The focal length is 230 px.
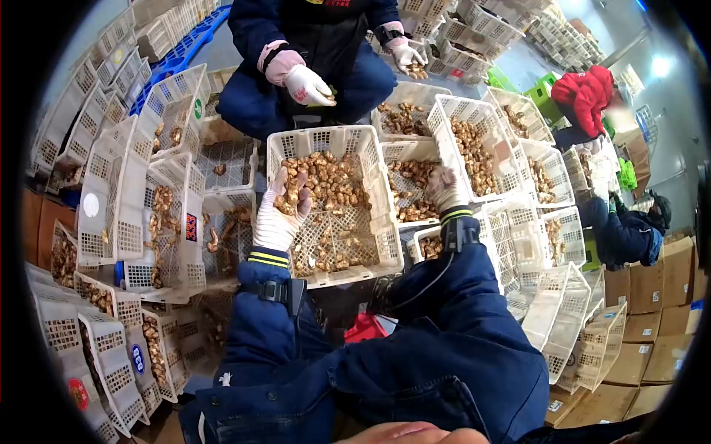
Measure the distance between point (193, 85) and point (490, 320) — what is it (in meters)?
1.382

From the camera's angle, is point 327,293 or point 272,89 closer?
point 272,89

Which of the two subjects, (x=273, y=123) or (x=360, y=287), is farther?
(x=360, y=287)

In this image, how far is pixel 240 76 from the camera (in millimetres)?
479

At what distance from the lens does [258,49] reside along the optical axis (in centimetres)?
40.0

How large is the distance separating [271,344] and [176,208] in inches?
28.47

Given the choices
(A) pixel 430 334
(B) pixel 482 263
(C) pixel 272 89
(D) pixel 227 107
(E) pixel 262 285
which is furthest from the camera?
(C) pixel 272 89

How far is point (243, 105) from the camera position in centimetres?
50.3

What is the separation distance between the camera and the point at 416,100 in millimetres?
1168

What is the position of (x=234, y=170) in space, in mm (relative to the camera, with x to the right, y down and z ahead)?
(-627, -231, 912)

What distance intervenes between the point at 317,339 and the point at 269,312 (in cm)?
13.8

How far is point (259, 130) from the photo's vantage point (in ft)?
1.972

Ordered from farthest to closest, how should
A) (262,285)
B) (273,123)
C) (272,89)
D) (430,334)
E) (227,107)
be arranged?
(273,123), (272,89), (227,107), (262,285), (430,334)

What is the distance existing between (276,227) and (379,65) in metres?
0.557

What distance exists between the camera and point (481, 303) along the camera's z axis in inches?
11.97

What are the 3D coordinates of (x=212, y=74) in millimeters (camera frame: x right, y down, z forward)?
(-881, -821, 855)

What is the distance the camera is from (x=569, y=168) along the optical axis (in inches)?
47.28

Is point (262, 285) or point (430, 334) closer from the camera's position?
point (430, 334)

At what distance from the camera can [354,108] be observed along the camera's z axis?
0.663 m

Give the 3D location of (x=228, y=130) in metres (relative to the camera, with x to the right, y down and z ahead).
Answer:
(-0.674, -0.428, 0.884)

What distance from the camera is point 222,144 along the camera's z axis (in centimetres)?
92.5

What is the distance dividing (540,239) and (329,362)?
1.027m

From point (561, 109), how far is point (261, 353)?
2.507m
